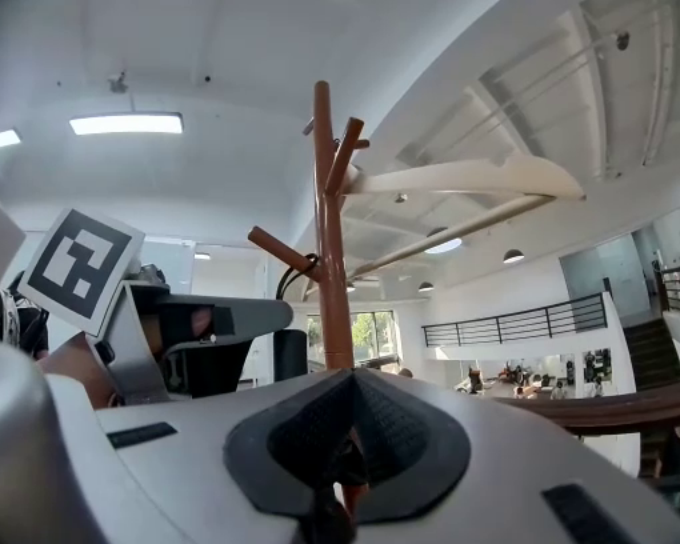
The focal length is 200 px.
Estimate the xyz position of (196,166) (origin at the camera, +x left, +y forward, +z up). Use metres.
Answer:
(2.277, 2.617, 1.650)

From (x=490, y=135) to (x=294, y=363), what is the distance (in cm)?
378.2

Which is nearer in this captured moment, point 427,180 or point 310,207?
point 427,180

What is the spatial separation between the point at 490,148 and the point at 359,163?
304.1 centimetres

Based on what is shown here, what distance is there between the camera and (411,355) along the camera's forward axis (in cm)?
679.6

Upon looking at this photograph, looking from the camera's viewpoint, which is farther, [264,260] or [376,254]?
[376,254]

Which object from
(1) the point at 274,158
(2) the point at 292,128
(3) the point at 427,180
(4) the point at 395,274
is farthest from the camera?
(4) the point at 395,274

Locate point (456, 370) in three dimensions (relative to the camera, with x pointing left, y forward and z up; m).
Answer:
(-3.865, 5.763, -3.317)

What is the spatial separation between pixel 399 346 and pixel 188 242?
6.805 m

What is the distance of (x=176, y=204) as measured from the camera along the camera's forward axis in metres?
2.436

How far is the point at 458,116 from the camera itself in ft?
6.639

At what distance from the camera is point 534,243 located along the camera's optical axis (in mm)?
3644

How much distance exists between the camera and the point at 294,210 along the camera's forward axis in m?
2.633

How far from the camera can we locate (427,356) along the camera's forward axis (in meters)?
6.656

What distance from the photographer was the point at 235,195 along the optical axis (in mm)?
2798

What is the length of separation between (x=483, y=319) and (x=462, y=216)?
302.5 centimetres

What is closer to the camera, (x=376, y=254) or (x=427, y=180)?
(x=427, y=180)

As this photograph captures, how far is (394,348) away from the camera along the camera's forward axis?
6997mm

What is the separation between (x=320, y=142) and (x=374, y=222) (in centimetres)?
401.7

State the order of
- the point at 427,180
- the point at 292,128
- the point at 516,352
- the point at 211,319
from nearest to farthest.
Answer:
the point at 211,319, the point at 427,180, the point at 292,128, the point at 516,352

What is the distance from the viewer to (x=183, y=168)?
8.333 feet

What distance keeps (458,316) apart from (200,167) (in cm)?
728.2

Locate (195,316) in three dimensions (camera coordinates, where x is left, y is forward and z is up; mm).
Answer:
(96, 118, -29)
